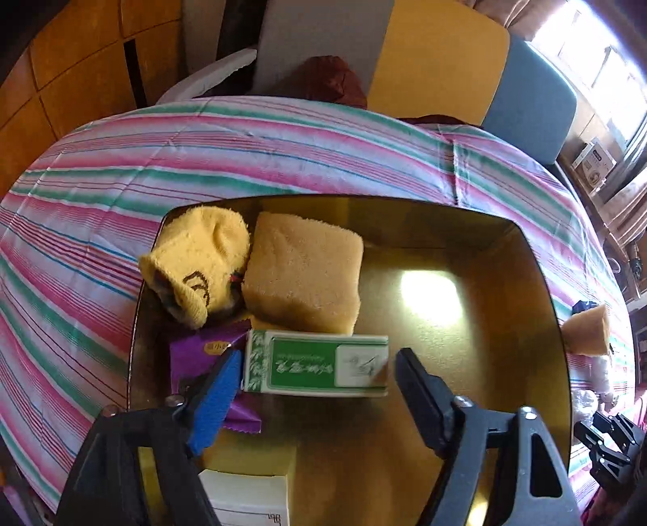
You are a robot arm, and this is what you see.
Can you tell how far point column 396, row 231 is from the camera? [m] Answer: Roughly 0.177m.
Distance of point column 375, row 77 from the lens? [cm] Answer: 55.1cm.
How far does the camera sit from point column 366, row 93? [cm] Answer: About 60.0cm from the camera.
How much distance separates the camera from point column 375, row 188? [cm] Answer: Point column 375, row 188 sits about 22.8cm away.
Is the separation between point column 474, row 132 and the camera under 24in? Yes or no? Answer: Yes.
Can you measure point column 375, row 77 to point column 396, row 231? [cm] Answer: Somewhere around 69.8cm.
